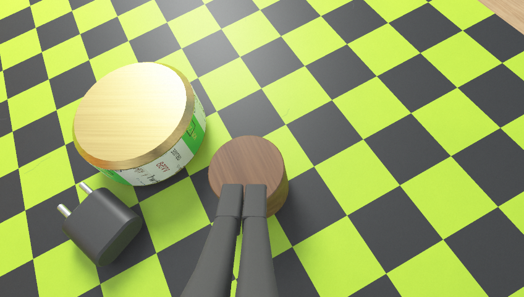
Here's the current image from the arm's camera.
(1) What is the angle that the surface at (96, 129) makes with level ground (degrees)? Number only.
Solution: 0
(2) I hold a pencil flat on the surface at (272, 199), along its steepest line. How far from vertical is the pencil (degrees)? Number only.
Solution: 0
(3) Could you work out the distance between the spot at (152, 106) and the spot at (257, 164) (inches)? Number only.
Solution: 3.2
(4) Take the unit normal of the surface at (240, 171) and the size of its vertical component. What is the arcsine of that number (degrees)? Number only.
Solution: 90
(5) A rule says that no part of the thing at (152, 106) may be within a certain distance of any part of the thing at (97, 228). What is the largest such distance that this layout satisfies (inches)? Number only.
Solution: 0.3
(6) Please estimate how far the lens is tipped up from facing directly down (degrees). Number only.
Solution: 29
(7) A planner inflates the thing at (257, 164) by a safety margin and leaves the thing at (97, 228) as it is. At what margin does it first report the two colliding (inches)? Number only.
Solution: 2.0
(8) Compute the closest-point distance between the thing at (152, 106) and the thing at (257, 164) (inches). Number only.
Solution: 1.0
